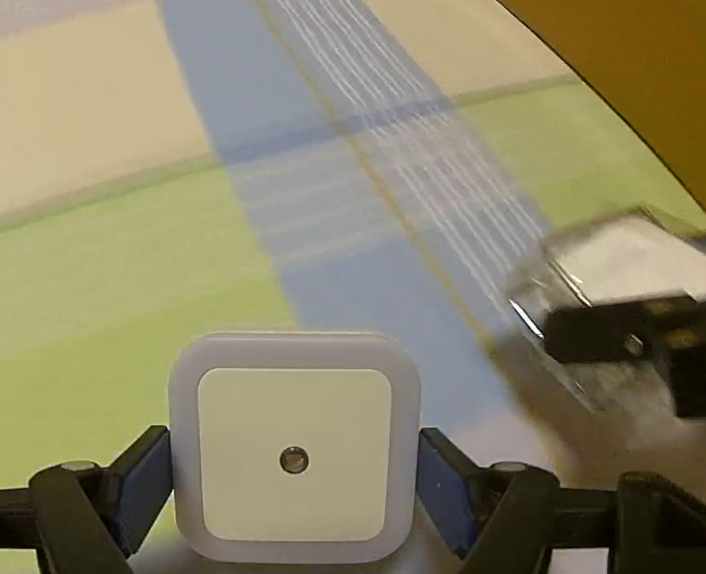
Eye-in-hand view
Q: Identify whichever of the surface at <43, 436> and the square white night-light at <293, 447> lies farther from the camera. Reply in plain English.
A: That would be the surface at <43, 436>.
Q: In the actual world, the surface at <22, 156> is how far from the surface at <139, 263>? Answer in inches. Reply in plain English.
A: approx 4.1 inches
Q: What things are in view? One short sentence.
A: In view are a square white light, black gripper fingers, a clear plastic package with something white in it, and a multicoloured patterned cloth.
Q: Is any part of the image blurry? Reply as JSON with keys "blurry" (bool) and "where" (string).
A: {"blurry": true, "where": "right side"}
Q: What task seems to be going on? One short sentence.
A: A gripper is holding a square white night-light above a cloth-covered surface, seemingly to move it.
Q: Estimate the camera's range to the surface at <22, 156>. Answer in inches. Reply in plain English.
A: 11.3 inches from the camera.
